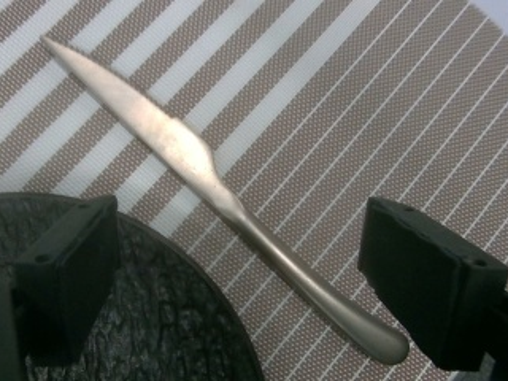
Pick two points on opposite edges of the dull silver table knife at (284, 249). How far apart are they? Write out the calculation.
True size ≈ 21.7 cm
Opposite edges: (79, 52), (399, 360)
Size in the image = sqrt((399 - 79)^2 + (360 - 52)^2) = 444 px
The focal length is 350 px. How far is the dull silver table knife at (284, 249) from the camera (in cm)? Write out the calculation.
Depth = focal length * true size / size in the image = 350 * 21.7 / 444 = 17.1 cm
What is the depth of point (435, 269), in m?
0.07
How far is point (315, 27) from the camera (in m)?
0.18
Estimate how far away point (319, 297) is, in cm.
16.6
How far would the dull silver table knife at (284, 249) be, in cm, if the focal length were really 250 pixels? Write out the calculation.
Depth = focal length * true size / size in the image = 250 * 21.7 / 444 = 12.2 cm
